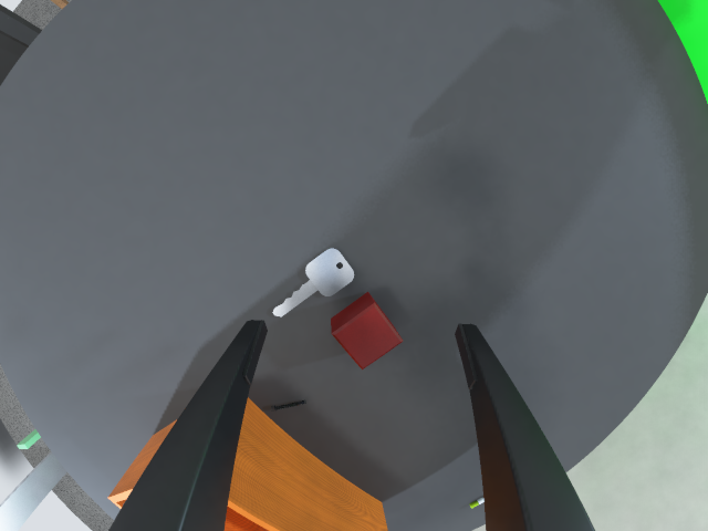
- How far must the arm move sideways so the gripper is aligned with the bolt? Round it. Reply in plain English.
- 5cm left to line up with the bolt.
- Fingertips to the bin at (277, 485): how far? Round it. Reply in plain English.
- Something like 13cm.
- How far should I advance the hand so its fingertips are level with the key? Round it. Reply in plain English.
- Estimated 7cm.
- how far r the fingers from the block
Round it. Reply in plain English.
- About 5cm.
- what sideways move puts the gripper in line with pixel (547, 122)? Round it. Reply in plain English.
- Approximately 15cm right.
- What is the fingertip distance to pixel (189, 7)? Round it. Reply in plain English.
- Around 28cm to pixel (189, 7).
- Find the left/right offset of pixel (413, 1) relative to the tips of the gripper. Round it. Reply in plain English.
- Roughly 4cm right for pixel (413, 1).
